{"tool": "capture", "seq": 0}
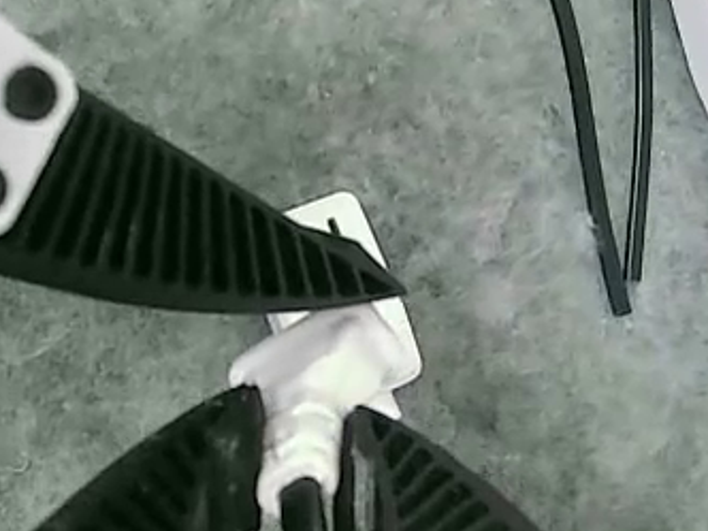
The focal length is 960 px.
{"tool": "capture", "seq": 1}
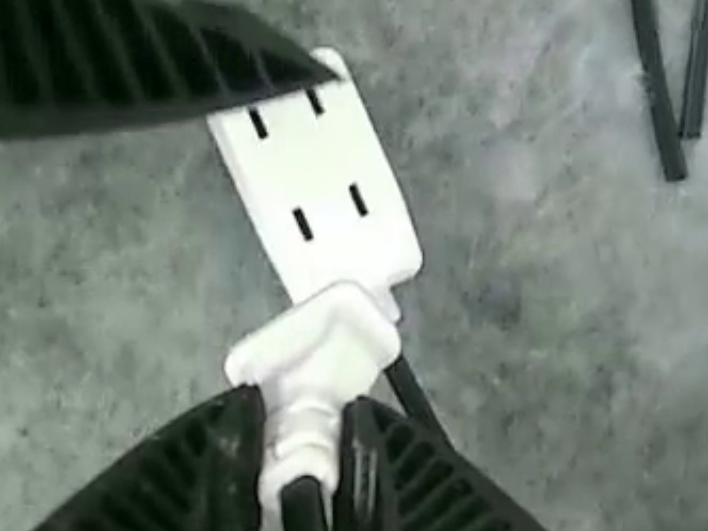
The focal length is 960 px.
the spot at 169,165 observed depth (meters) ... 0.205
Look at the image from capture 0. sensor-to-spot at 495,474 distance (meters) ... 0.256
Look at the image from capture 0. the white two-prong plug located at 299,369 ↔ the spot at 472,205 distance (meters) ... 0.129
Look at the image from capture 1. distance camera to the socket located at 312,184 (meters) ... 0.190
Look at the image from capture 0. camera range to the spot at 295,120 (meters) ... 0.253
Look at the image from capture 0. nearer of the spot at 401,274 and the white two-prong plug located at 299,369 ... white two-prong plug located at 299,369
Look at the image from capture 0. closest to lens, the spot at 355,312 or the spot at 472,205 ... spot at 355,312
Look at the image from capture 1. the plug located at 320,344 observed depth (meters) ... 0.147
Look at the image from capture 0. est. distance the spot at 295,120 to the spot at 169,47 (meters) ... 0.037
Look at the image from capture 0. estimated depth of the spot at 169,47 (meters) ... 0.247
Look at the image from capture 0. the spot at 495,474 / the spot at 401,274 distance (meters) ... 0.059
